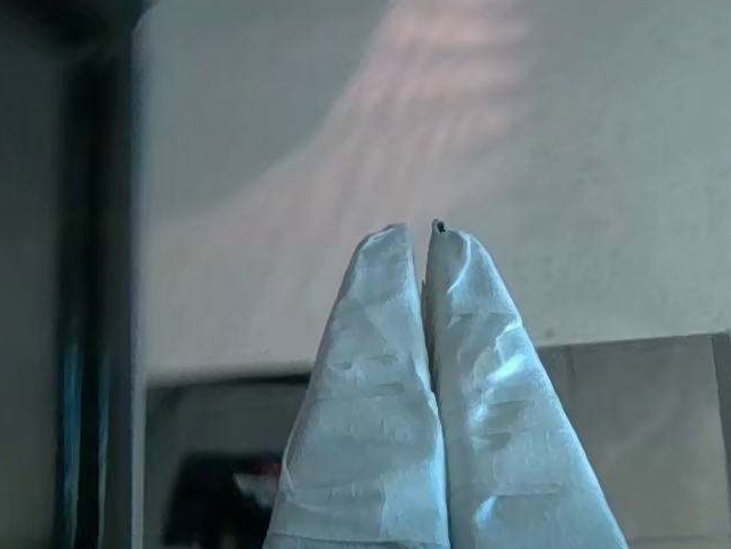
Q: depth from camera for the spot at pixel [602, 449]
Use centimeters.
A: 42.0 cm
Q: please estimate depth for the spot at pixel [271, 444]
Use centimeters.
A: 44.0 cm
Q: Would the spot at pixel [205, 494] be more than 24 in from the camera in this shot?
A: No
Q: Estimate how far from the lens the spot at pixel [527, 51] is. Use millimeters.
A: 441 mm
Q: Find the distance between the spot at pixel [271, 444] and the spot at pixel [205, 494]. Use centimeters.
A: 5.2 cm
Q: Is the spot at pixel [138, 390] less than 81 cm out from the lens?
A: Yes
